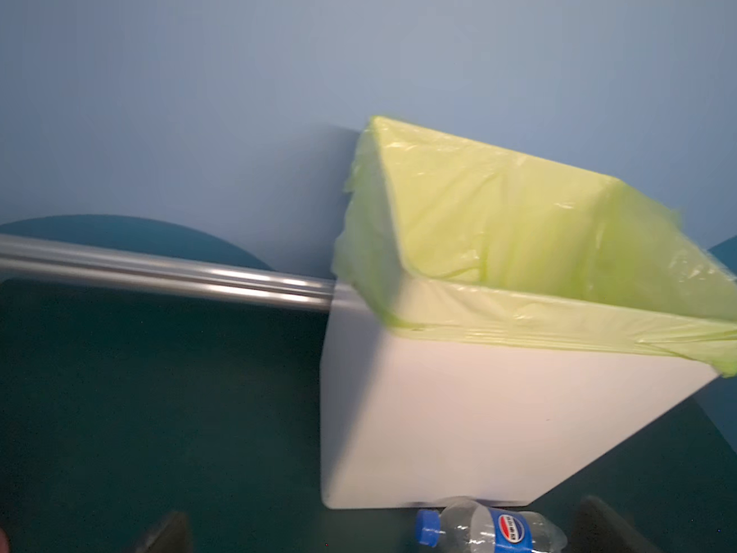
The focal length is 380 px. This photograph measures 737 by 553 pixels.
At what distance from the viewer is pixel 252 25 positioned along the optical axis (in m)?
0.357

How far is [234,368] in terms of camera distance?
482 millimetres

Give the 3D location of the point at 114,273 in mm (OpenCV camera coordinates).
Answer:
(-299, -2, 452)

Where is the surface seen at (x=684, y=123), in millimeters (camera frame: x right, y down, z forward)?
(377, -169, 456)

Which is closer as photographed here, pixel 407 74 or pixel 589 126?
pixel 407 74

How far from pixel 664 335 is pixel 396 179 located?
240 mm

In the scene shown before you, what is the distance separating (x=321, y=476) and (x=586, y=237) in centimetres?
38.3

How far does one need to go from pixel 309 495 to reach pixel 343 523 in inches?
1.79

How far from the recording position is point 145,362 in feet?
1.504

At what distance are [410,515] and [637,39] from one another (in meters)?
0.524

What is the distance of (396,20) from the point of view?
364mm

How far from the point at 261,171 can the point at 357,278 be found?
262mm

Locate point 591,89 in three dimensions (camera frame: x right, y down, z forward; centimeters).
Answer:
(24.2, -18.9, 42.0)

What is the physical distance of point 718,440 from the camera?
2.054 ft

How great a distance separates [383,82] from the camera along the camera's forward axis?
1.300ft

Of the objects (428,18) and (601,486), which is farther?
(601,486)

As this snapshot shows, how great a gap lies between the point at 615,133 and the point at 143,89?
51.8 cm

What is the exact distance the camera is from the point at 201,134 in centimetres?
41.4

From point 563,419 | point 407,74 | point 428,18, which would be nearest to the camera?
point 563,419

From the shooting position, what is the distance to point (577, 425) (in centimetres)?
30.7

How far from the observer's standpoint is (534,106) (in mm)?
426

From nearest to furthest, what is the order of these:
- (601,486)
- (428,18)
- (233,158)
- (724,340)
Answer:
(724,340)
(428,18)
(233,158)
(601,486)

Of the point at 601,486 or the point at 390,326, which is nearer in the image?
the point at 390,326
